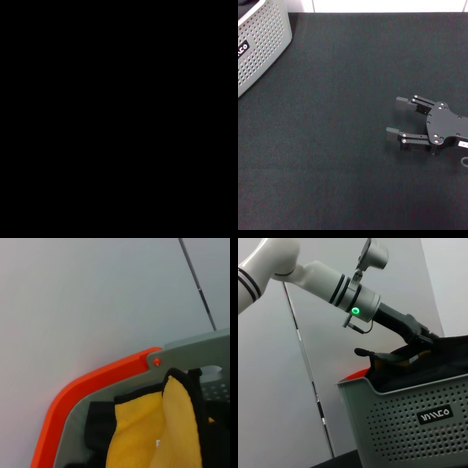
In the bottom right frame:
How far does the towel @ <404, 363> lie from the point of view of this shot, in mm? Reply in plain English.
The estimated depth of the towel @ <404, 363> from the camera is 547 mm.
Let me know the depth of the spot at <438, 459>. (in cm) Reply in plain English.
The camera is separated from the spot at <438, 459> by 49.0 cm.
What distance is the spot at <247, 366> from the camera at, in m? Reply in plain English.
The spot at <247, 366> is at a depth of 0.686 m.
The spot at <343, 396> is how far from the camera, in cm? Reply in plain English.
The camera sees the spot at <343, 396> at a depth of 53.2 cm.
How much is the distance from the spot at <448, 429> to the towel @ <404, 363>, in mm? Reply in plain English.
The estimated distance from the towel @ <404, 363> to the spot at <448, 429> is 141 mm.
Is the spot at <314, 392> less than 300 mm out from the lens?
Nope.
